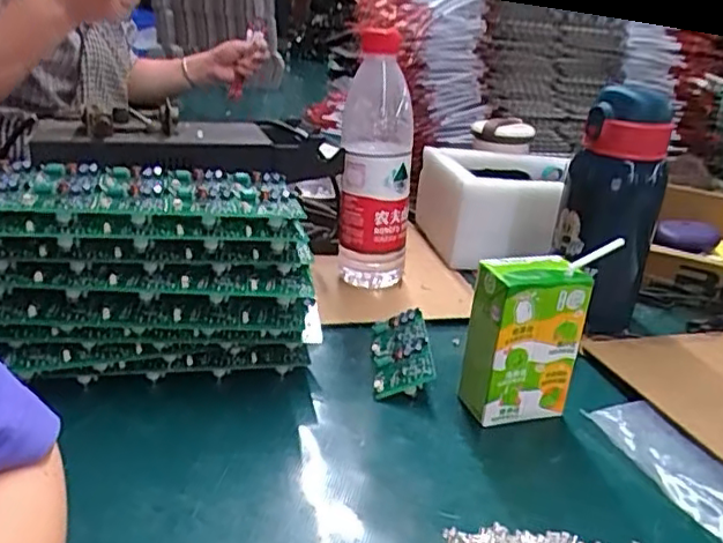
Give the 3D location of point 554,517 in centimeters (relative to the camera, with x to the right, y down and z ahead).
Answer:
(10.8, 13.7, 37.7)

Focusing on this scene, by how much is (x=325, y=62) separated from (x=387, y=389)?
1527mm

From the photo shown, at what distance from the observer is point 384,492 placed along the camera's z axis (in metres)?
0.394

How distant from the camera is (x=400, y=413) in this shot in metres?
0.468

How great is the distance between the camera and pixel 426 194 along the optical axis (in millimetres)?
765

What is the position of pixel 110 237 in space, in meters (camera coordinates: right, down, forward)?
(-0.161, -0.022, 0.434)

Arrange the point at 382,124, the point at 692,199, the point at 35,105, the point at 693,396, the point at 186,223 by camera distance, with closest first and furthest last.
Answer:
the point at 186,223
the point at 693,396
the point at 382,124
the point at 692,199
the point at 35,105

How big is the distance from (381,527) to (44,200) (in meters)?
0.287

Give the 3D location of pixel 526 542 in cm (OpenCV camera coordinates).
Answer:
(8.7, 14.3, 35.8)

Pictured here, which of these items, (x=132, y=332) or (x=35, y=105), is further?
(x=35, y=105)

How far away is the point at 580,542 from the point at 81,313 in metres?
0.330

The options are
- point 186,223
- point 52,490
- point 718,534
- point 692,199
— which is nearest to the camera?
point 52,490

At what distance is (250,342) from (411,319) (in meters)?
0.139

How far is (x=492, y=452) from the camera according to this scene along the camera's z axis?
0.442 m

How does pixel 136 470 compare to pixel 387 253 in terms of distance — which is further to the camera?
pixel 387 253

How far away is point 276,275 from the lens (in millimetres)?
470

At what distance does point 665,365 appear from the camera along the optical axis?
54.0 cm

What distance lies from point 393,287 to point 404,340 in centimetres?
10.9

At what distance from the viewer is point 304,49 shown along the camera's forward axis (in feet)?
6.499

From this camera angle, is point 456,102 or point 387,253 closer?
point 387,253

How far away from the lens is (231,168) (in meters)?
0.524

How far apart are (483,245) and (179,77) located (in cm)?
76.2

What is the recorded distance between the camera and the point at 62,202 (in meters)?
0.434
